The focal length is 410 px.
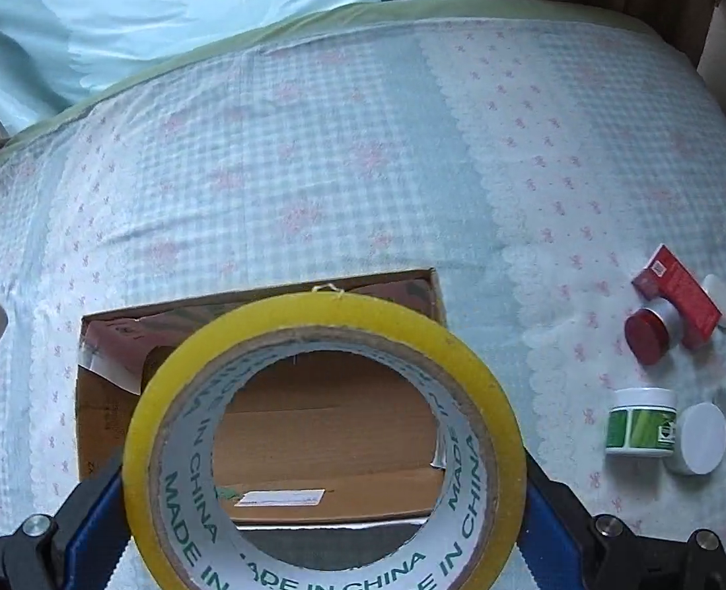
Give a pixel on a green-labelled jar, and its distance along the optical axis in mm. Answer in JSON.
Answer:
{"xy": [641, 421], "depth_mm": 268}

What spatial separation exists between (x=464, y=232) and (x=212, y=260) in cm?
26.8

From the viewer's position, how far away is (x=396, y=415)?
1.132ft

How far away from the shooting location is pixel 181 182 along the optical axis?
0.469 meters

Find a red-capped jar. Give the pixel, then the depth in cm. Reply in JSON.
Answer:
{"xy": [649, 334], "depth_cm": 30.8}

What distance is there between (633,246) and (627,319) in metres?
0.093

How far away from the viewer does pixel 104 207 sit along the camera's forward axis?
477mm

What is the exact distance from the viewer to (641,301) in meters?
0.353

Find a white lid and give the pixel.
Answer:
(703,438)

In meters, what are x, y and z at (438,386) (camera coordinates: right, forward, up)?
(0.017, 0.090, -0.020)

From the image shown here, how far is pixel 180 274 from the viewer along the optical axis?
16.67 inches

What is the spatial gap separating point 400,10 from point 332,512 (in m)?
0.672

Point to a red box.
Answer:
(680, 298)

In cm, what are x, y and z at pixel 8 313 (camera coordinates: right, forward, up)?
(-53.7, 44.7, -1.6)

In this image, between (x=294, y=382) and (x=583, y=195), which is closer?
(x=294, y=382)

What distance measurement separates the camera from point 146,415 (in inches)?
3.14

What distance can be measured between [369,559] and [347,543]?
2.6cm

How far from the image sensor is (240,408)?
1.190 ft

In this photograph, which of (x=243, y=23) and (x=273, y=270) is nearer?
(x=273, y=270)

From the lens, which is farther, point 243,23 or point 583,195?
point 243,23

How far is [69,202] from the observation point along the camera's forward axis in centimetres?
49.4
